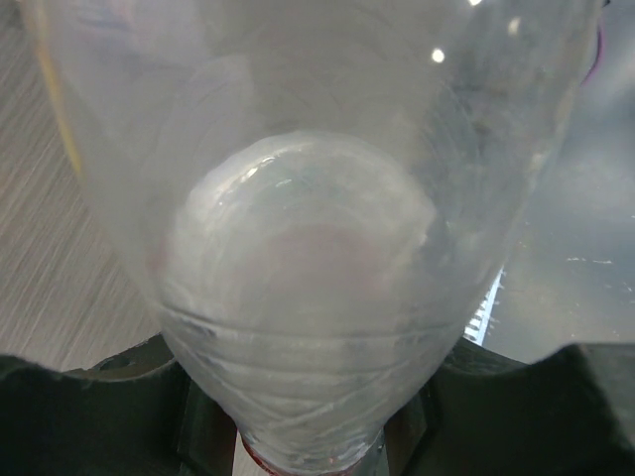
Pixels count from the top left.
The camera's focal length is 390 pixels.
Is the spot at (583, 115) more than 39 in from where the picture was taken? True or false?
false
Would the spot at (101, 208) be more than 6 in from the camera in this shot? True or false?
true
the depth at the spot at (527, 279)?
16.4 in
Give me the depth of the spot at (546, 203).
17.4 in
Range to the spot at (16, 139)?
13.8 in
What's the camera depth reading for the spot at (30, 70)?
14.4 in
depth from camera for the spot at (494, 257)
16.2 in
